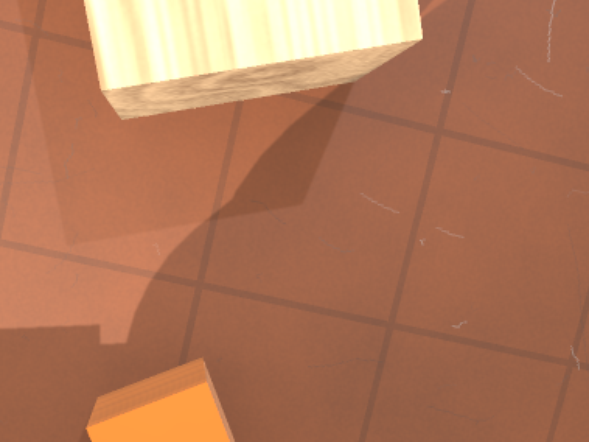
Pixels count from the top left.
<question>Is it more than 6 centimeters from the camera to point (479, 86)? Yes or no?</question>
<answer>yes</answer>
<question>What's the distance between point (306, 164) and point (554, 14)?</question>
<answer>It comes to 5.8 centimeters.</answer>
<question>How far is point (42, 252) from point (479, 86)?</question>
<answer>Around 9.4 centimeters.</answer>
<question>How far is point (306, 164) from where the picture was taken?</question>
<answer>13.5 centimeters or so.</answer>
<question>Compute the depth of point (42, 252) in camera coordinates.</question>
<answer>I'd estimate 12.6 centimeters.</answer>
